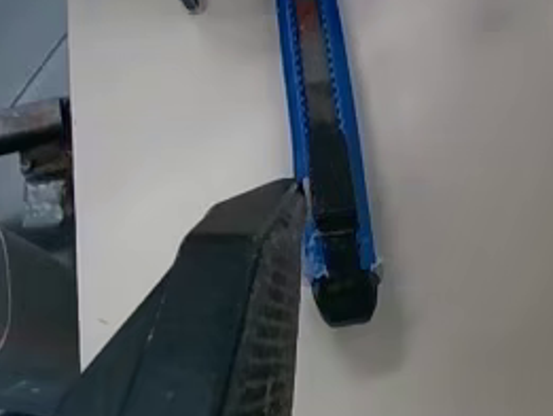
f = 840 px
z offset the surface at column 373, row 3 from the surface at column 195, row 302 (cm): 13.7
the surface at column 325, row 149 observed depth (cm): 18.8
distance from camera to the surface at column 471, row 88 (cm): 19.7
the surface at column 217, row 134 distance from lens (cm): 19.9
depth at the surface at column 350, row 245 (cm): 17.7
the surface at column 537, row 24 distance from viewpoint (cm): 20.3
